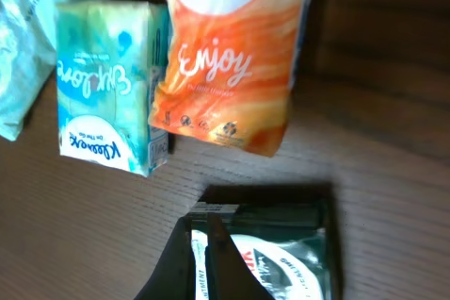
> If a hook dragged the teal tissue pack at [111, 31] horizontally until it reached the nearer side edge of the picture, would it move left or right?
left
> If an object sitting exactly at the photo's centre swapped places with the teal tissue pack, which way would the teal tissue pack move, left or right?
right
